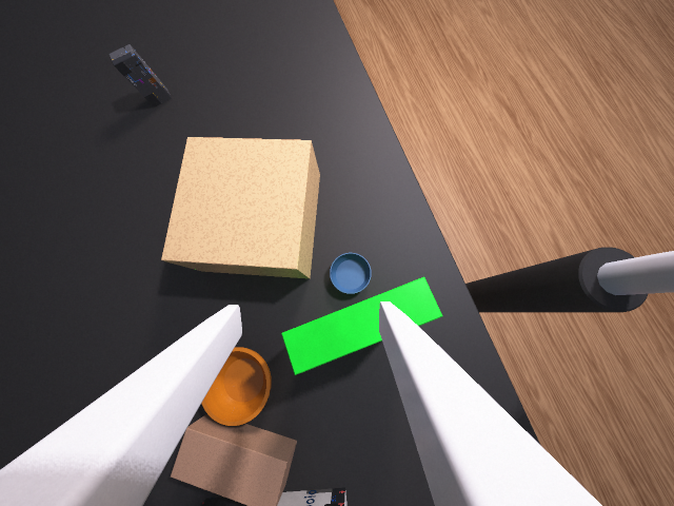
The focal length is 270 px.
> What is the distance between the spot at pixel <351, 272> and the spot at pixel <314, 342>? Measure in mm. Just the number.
189
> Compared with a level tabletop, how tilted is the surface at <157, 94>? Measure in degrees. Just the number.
90
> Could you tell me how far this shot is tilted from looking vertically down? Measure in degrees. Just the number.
13
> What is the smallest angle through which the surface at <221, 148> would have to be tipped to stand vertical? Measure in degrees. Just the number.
90
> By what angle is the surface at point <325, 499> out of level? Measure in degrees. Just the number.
90
